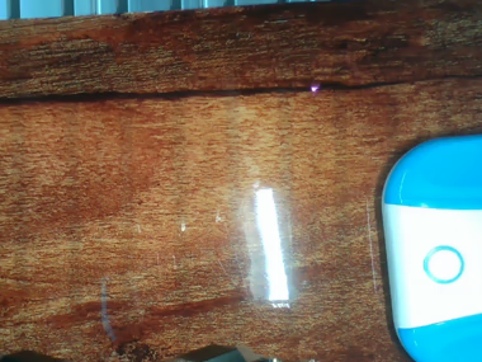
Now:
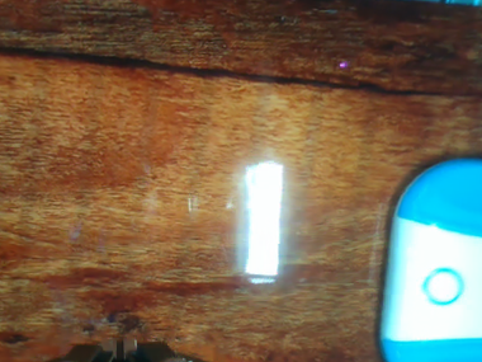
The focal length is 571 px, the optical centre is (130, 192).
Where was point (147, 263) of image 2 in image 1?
[147, 288]
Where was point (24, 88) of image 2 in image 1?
[2, 135]
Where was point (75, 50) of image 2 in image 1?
[45, 92]
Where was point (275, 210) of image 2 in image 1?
[264, 216]
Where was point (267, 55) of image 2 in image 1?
[228, 70]
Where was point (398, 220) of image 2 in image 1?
[386, 207]
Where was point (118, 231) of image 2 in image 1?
[113, 261]
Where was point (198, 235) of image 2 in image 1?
[193, 253]
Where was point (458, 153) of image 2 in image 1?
[431, 134]
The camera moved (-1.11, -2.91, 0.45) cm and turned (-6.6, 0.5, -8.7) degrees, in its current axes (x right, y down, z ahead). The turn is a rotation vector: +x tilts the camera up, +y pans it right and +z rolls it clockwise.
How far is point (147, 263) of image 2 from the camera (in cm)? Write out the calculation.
Match in image 1: (147, 288)
Lens distortion: small
With the camera's turn undone = (147, 288) rotated by (6.6, -0.5, 8.7) degrees = (132, 223)
Shift in y = 223 - 263 = -40 px
Pixels from centre = 223 - 192 = 31 px
Depth = (focal length * move down - pixels from centre * move ahead) / shift = (571 * (-2.91) - 31 * 0.45) / (-40) = (-1661.61 - 13.95) / (-40) = -1675.56 / (-40) = 41.9 cm
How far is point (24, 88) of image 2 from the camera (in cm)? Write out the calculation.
Match in image 1: (2, 135)
Lens distortion: small
With the camera's turn undone = (2, 135) rotated by (6.6, -0.5, 8.7) degrees = (9, 48)
Shift in y = 48 - 88 = -40 px
Pixels from centre = 48 - 192 = -144 px
Depth = (focal length * move down - pixels from centre * move ahead) / shift = (571 * (-2.91) - (-144) * 0.45) / (-40) = (-1661.61 - (-64.8)) / (-40) = -1596.81 / (-40) = 39.9 cm
